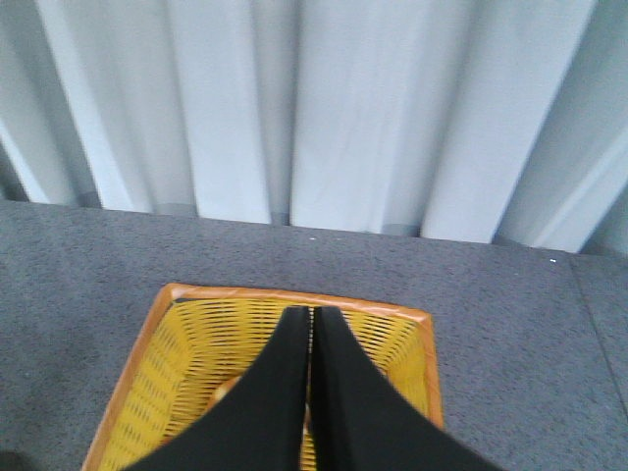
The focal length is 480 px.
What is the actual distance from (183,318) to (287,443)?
464mm

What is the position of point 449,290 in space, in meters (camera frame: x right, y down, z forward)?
(0.174, 0.084, 0.606)

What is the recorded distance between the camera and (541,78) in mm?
477

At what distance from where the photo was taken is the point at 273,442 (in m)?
0.06

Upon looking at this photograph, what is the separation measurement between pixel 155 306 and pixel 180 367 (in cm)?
6.9

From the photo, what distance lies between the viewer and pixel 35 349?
0.53 metres

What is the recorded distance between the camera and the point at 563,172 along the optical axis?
1.888ft

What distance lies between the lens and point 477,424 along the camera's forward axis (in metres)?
0.49

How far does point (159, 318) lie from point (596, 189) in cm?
51.6

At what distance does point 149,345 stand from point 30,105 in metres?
0.34

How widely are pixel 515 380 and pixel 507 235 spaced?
0.728 ft

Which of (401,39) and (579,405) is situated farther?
(579,405)

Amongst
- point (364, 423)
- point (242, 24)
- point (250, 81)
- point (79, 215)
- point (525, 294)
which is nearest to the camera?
point (364, 423)

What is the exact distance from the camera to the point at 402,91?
51.3 cm

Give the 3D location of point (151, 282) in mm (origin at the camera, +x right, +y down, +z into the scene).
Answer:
(-195, 71, 594)

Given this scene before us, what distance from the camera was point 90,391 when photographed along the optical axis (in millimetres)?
495

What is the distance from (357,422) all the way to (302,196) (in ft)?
1.85

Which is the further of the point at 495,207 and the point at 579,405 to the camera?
the point at 495,207

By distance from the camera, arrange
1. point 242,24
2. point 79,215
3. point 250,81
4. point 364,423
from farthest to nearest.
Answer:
point 79,215, point 250,81, point 242,24, point 364,423

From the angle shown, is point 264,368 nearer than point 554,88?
Yes

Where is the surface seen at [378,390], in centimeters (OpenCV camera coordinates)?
(1.0, 2.6, 7.5)

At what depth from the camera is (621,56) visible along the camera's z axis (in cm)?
47.2

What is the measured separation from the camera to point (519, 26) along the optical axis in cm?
44.8
